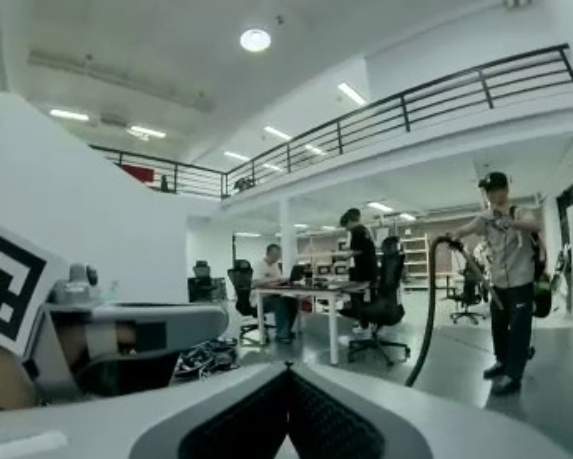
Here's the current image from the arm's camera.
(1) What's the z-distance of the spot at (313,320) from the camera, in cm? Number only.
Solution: 392.1
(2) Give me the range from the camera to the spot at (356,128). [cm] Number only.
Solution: 398.1
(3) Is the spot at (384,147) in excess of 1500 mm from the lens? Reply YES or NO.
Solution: YES
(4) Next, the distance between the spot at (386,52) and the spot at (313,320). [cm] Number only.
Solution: 463.2
